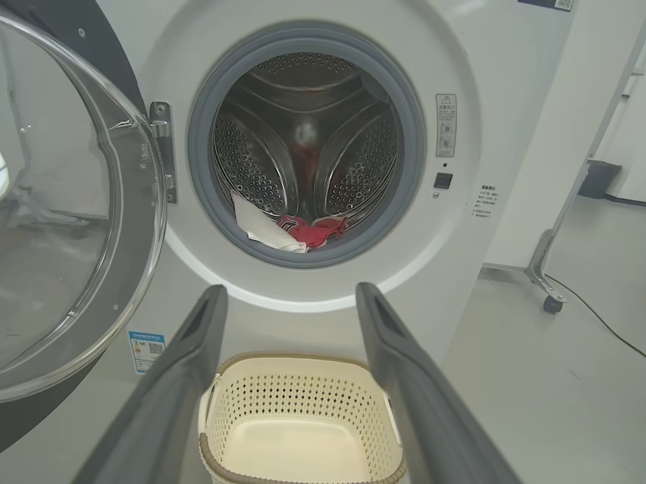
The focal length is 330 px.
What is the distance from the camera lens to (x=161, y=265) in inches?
16.06

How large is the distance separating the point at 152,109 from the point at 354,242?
292 millimetres

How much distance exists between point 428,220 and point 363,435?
0.332 m

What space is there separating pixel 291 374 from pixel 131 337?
246mm

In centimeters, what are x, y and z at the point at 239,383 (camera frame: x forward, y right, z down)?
(46.3, -11.8, 20.2)

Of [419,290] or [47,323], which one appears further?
[419,290]

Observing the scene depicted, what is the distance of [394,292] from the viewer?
0.459 metres

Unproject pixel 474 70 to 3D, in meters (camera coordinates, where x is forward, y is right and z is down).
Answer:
(0.364, 0.162, -0.185)

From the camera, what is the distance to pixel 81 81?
0.204 metres

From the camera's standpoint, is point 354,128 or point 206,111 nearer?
point 206,111

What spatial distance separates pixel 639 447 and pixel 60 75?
3.187ft

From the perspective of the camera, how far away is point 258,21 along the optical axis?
30.3 centimetres

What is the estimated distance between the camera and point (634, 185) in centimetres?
214.3

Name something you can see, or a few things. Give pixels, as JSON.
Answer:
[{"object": "drum", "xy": [258, 162]}]

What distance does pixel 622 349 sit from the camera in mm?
869

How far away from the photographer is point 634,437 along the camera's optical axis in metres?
0.631

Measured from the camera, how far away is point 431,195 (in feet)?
1.429

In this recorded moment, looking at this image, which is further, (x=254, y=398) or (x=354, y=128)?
(x=354, y=128)
